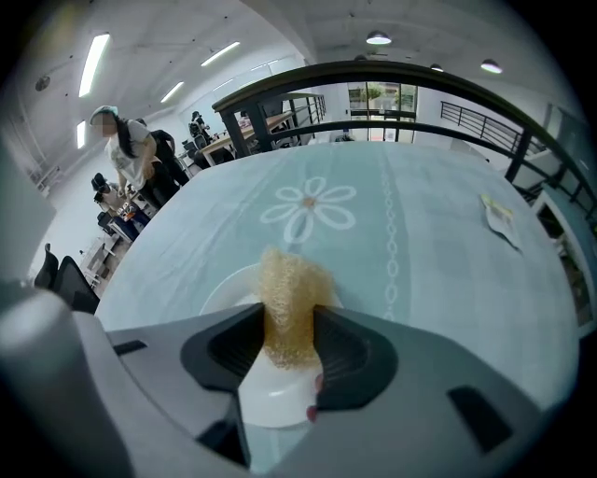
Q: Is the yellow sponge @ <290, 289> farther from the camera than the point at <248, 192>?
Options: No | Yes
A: No
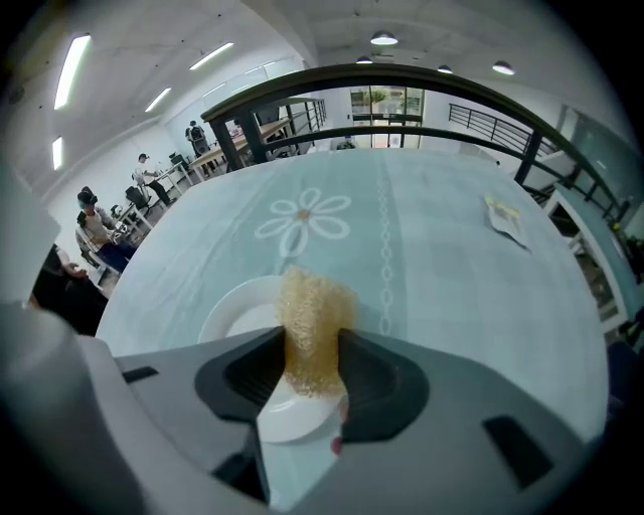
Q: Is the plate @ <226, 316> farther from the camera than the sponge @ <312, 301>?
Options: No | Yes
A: Yes
